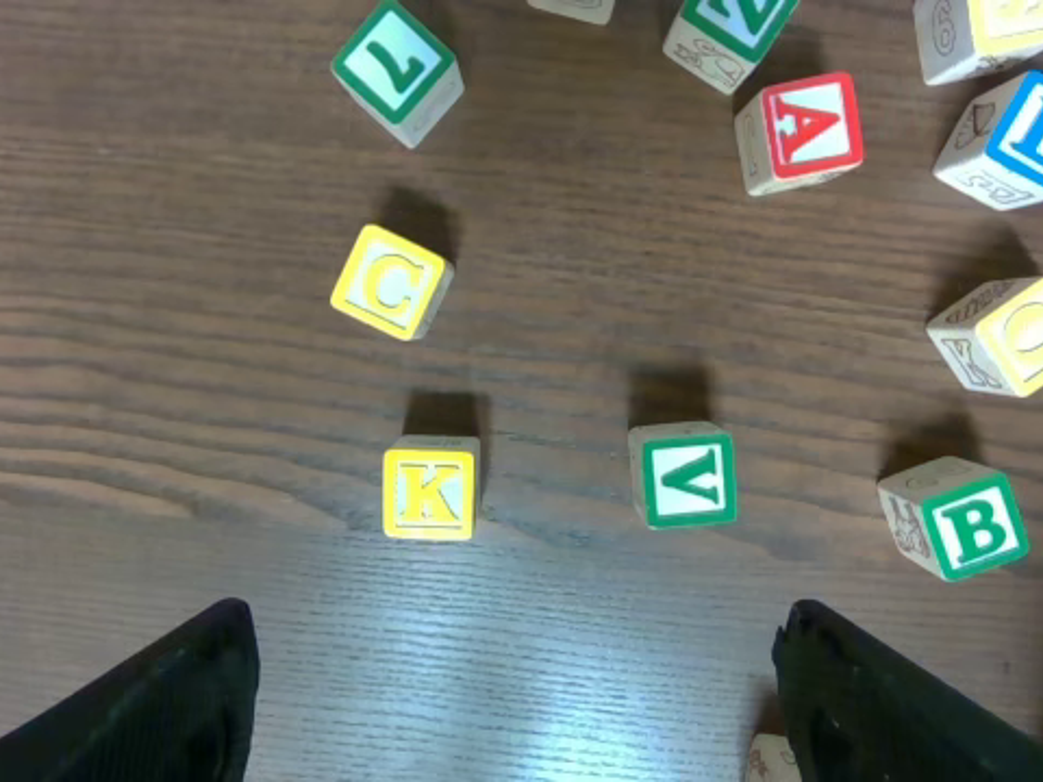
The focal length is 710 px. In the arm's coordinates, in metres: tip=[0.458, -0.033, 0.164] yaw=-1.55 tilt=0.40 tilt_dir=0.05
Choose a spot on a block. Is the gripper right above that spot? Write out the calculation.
Block: pixel (1031, 129)
Going straight down, the gripper lands at: (514, 454)
Error right in the image: about 0.162 m
Error up in the image: about 0.111 m
Image right, in the arm's axes = (cos(yaw), sin(yaw)) = (cos(-1.55), sin(-1.55)) = (0.021, -1.000)
Image up, in the arm's axes = (-sin(yaw), cos(yaw)) = (1.000, 0.021)
Move = error right * image right + error up * image up = 0.162 * (0.021, -1.000) + 0.111 * (1.000, 0.021) = (0.114, -0.160) m
Target = tip + move = (0.458, -0.033) + (0.114, -0.160) = (0.572, -0.193) m
Distance to move = sqrt(0.114^2 + (-0.160)^2) = 0.196 m
Lined up (within 0.02 m)? 0.196 >= 0.02, so no
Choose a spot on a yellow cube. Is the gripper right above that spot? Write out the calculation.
Yellow cube: pixel (392, 283)
Going straight down, the gripper lands at: (514, 454)
Error right in the image: about -0.040 m
Error up in the image: about 0.061 m
Image right, in the arm's axes = (cos(yaw), sin(yaw)) = (cos(-1.55), sin(-1.55)) = (0.021, -1.000)
Image up, in the arm's axes = (-sin(yaw), cos(yaw)) = (1.000, 0.021)
Move = error right * image right + error up * image up = -0.040 * (0.021, -1.000) + 0.061 * (1.000, 0.021) = (0.060, 0.041) m
Target = tip + move = (0.458, -0.033) + (0.060, 0.041) = (0.518, 0.008) m
Distance to move = sqrt(0.060^2 + 0.041^2) = 0.073 m
Lined up (within 0.02 m)? 0.073 >= 0.02, so no
